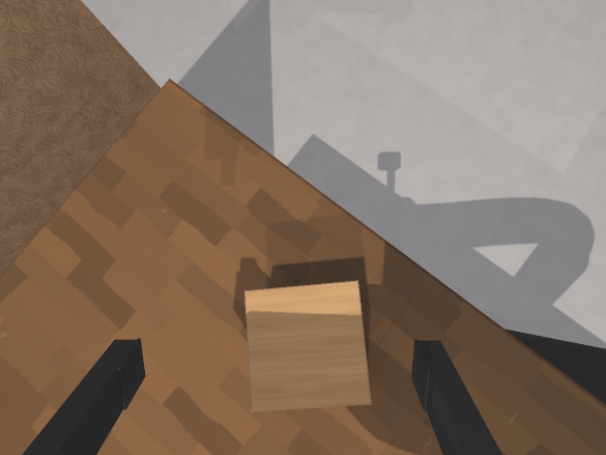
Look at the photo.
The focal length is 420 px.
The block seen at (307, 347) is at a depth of 0.198 meters.
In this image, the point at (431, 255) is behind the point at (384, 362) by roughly 0.865 meters.
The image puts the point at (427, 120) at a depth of 1.173 meters.
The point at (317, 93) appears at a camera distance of 1.227 meters.
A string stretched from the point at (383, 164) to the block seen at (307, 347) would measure 1.022 meters.
